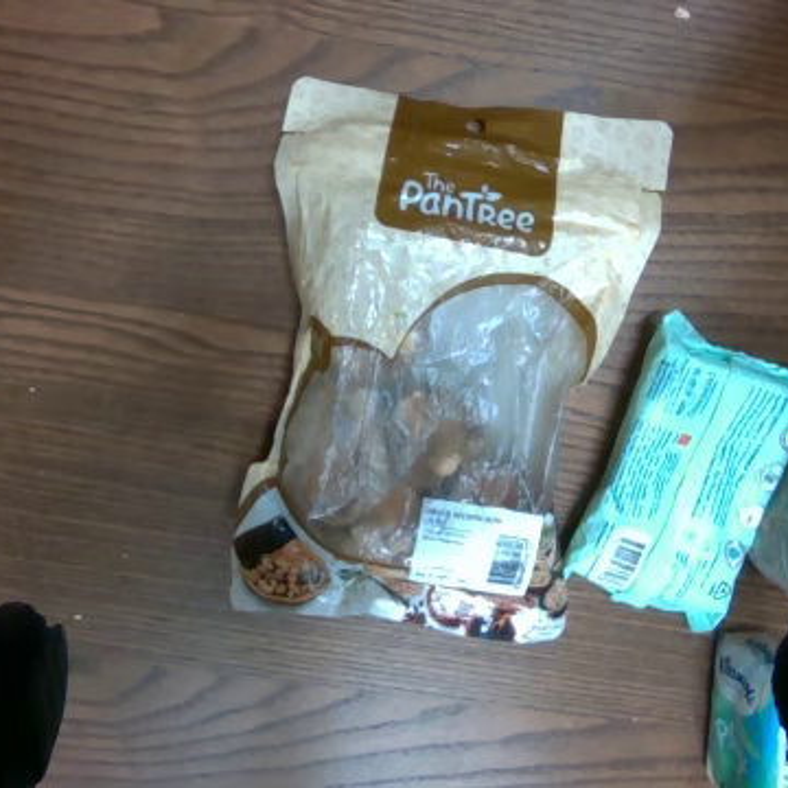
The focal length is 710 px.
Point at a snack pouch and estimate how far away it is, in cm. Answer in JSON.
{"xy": [473, 215], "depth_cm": 27.8}
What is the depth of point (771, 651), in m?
0.317
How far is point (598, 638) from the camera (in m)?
0.332
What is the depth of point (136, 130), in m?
0.298
